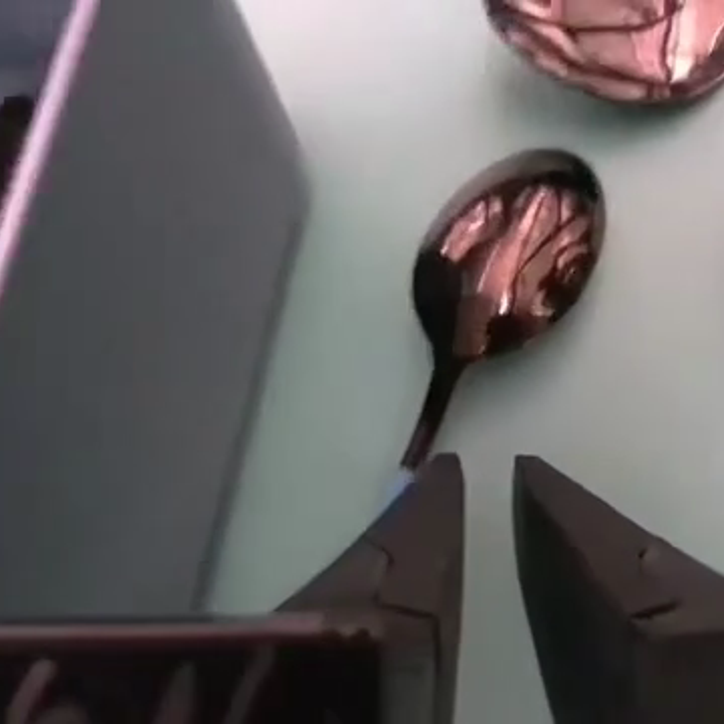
**Question:** How much must you move, and which ways, to put your fingers on the dark spoon?
**Answer:** 0.1 inches right, 1.2 inches up and 1.1 inches forward.

